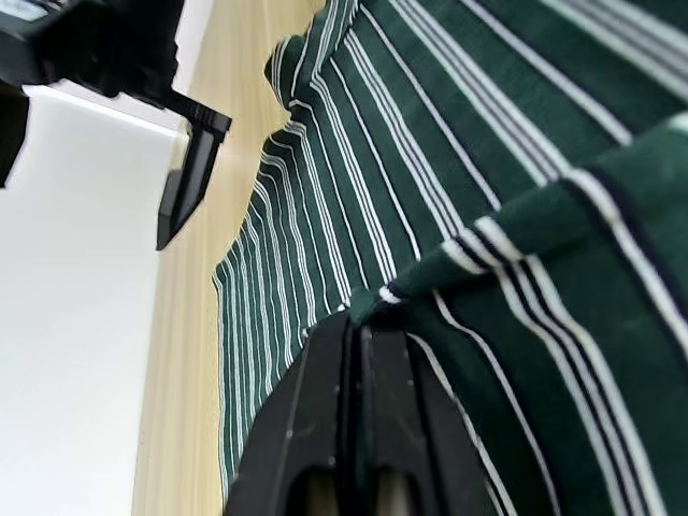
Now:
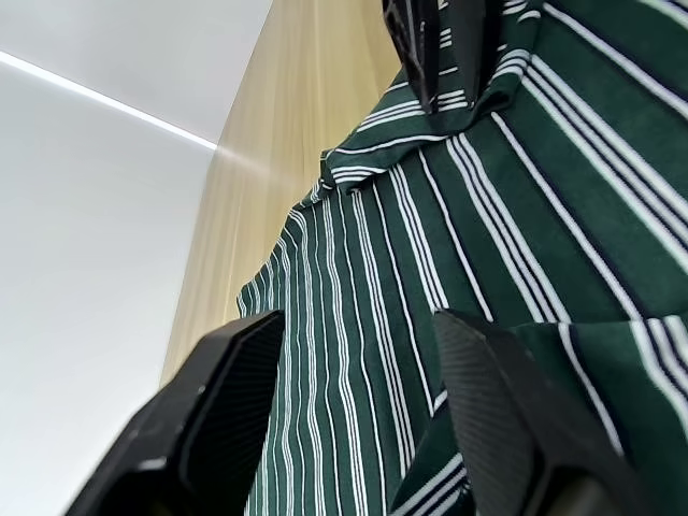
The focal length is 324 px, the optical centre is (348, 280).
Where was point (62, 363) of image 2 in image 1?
[45, 362]
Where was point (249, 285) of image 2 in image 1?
[223, 263]
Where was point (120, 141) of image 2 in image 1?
[75, 135]
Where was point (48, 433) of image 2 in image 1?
[40, 430]
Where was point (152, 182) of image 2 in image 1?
[112, 174]
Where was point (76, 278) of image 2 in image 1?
[47, 277]
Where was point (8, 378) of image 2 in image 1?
out of view
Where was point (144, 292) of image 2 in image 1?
[119, 286]
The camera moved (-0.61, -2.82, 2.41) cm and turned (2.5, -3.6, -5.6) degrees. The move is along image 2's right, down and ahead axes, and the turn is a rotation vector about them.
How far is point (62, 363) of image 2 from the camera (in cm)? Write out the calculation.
Match in image 1: (45, 362)
Lens distortion: small
Without the rotation = (45, 362) rotated by (-2.5, 3.6, 5.6) degrees = (72, 344)
Parallax in y = 344 - 363 = -19 px
Pixels from centre = 344 - 280 = 64 px
Depth = (focal length * move down - pixels from centre * move ahead) / parallax = (324 * (-2.82) - 64 * 2.41) / (-19) = (-913.68 - 154.24) / (-19) = -1067.92 / (-19) = 56.2 cm
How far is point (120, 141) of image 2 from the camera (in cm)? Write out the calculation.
Match in image 1: (75, 135)
Lens distortion: small
Without the rotation = (75, 135) rotated by (-2.5, 3.6, 5.6) degrees = (126, 135)
Parallax in x = 126 - 120 = 6 px, too small to triangulate
Depth by eye ~ 77.3 cm
